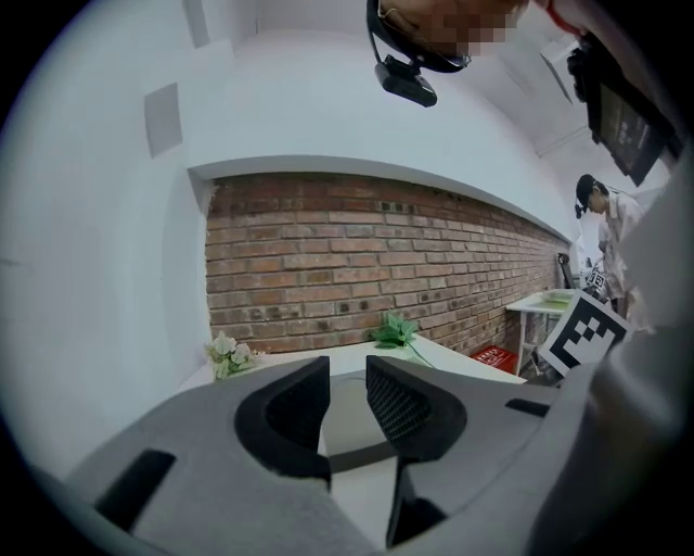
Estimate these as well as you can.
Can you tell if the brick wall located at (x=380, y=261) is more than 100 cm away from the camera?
no

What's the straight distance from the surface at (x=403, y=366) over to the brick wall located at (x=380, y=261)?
59.5 cm

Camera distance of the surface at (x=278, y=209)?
57.0 cm

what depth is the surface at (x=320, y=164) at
51.3 cm

